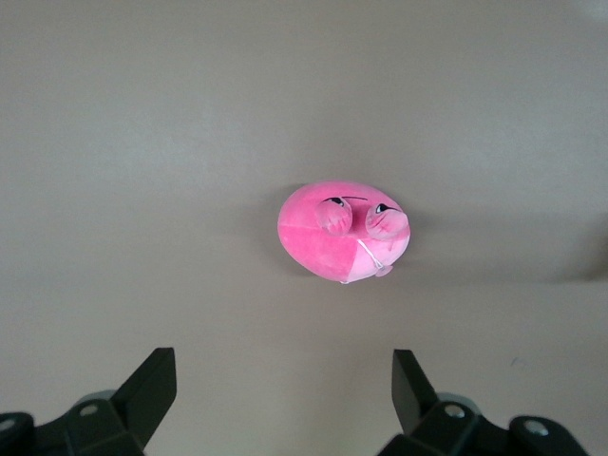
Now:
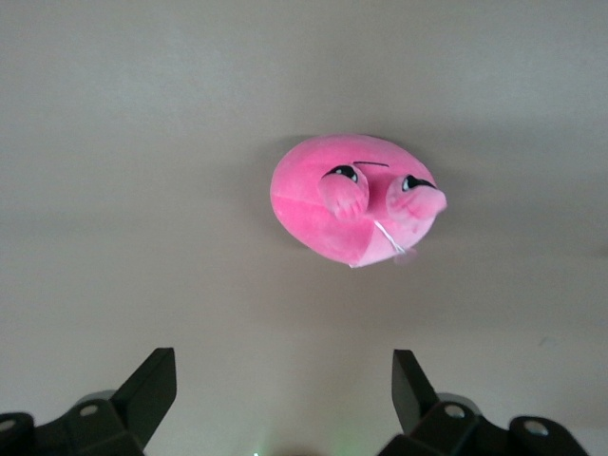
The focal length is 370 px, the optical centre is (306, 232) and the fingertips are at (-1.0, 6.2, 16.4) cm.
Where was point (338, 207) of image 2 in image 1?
[330, 223]
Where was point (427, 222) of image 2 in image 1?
[400, 243]
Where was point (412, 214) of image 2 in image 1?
[383, 228]
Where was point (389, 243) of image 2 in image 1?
[371, 259]
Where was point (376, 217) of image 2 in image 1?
[359, 236]
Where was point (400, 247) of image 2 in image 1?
[379, 263]
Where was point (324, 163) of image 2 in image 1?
[319, 198]
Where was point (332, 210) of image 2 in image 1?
[325, 226]
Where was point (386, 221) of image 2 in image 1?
[366, 240]
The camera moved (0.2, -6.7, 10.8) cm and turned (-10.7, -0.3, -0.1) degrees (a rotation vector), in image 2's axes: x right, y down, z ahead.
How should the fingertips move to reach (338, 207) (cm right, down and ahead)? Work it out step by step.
Same point in image 1: (330, 223)
Lens distortion: small
Without the rotation = (330, 223) rotated by (10.7, 0.3, 0.1) degrees = (333, 153)
Shift in y = 153 - 207 = -54 px
Pixels from centre = 153 - 232 = -79 px
Depth = (focal length × move down - pixels from centre × move ahead) / shift = (370 × (-6.7) - (-79) × 10.8) / (-54) = (-2479 - (-853.2)) / (-54) = -1625.8 / (-54) = 30.1 cm
Right of the camera = (x - centre x) × depth / focal length = (338 - 306) × 30.1 / 370 = 2.6 cm
Down from the camera = (y - centre y) × depth / focal length = (207 - 232) × 30.1 / 370 = -2.0 cm
Offset = (right, down, depth) - fingertips = (2.6, -2.0, 30.1) - (-1.0, 6.2, 16.4) = (3.6, -8.2, 13.7) cm
Between the fingers? no
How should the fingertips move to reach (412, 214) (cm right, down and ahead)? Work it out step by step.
Same point in image 1: (383, 228)
Lens distortion: small
Without the rotation = (383, 228) rotated by (10.7, 0.3, 0.1) degrees = (387, 158)
Shift in y = 158 - 214 = -56 px
Pixels from centre = 158 - 232 = -74 px
Depth = (focal length × move down - pixels from centre × move ahead) / shift = (370 × (-6.7) - (-74) × 10.8) / (-56) = (-2479 - (-799.2)) / (-56) = -1679.8 / (-56) = 30.0 cm
Right of the camera = (x - centre x) × depth / focal length = (412 - 306) × 30.0 / 370 = 8.6 cm
Down from the camera = (y - centre y) × depth / focal length = (214 - 232) × 30.0 / 370 = -1.5 cm
Offset = (right, down, depth) - fingertips = (8.6, -1.5, 30.0) - (-1.0, 6.2, 16.4) = (9.6, -7.7, 13.6) cm
Between the fingers? no
